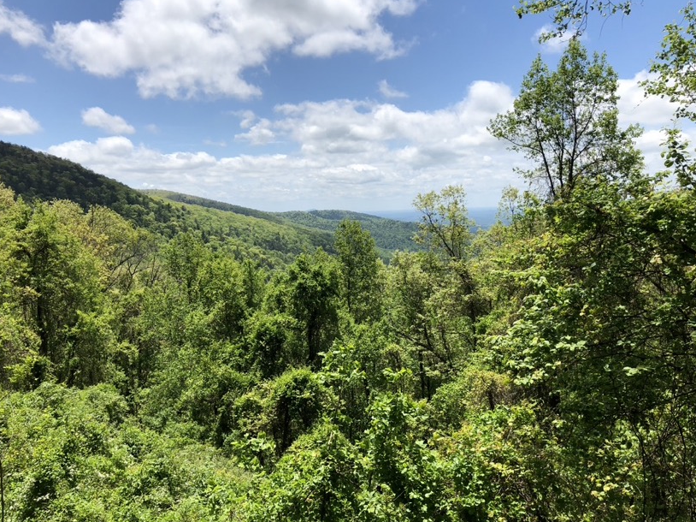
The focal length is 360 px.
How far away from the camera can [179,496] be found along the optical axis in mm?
13174

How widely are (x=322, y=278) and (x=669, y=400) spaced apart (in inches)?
786

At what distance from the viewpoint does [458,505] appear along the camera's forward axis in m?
6.98

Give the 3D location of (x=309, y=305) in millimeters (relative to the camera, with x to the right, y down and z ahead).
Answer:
(-2579, 2939, 24170)

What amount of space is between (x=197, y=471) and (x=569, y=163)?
20.7 m

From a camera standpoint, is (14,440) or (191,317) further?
(191,317)

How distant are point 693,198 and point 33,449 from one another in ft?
65.1

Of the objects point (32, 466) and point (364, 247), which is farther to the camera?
point (364, 247)

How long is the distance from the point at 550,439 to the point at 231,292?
2520 centimetres

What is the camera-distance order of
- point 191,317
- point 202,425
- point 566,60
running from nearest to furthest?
point 566,60 < point 202,425 < point 191,317

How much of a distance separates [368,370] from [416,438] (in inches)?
523

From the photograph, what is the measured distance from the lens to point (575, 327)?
6.51 meters

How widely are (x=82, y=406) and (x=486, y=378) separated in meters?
19.1

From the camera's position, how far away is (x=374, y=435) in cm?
756

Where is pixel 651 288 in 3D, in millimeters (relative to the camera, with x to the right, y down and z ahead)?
(5620, 518, 6734)

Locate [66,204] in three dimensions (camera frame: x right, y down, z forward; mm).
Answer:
(-33205, -6572, 42945)

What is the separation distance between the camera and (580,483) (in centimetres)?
661

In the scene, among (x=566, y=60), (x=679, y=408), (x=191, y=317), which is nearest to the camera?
(x=679, y=408)

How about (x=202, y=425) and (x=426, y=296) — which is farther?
(x=426, y=296)

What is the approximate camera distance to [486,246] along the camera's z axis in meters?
27.6

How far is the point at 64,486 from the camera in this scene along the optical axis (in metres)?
11.8

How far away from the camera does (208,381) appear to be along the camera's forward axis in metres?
22.8

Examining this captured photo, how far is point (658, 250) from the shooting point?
607 cm
